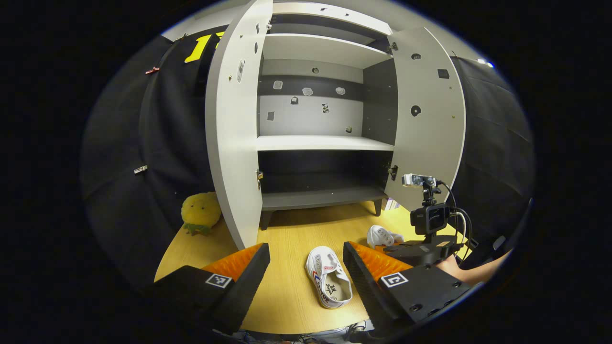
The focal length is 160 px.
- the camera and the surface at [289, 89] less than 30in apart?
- yep
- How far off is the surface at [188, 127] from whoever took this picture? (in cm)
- ~60.0cm
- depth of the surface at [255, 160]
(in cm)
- ~37.2cm
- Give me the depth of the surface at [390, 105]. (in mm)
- ~451mm
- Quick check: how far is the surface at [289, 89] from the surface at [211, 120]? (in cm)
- ~55.4cm
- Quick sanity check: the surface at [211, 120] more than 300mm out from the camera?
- nope
